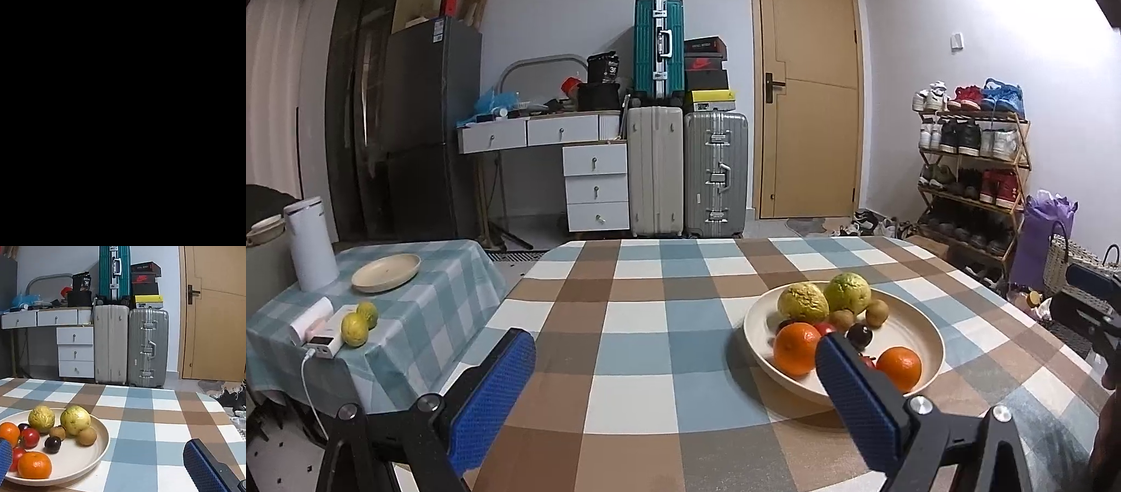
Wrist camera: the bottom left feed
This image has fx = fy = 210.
From the camera's point of view, how much farther is pixel (123,289) than the cream plate at (92,454)? Pixel (123,289) is farther by 148 cm.
From the camera's point of view, how much farther is pixel (218,368) than pixel (109,414)? Pixel (218,368) is farther by 187 cm.
From the camera's point of view, how much farther is pixel (216,296) than pixel (79,290)? Pixel (216,296) is farther by 33 cm.
Depth comparison between pixel (123,417) and pixel (61,291): which is farther? pixel (61,291)
How far from the cream plate at (92,454) is pixel (123,417)? Around 14 cm.
Give an estimate of the distance between pixel (216,296) and pixel (123,289). I get 112 cm.
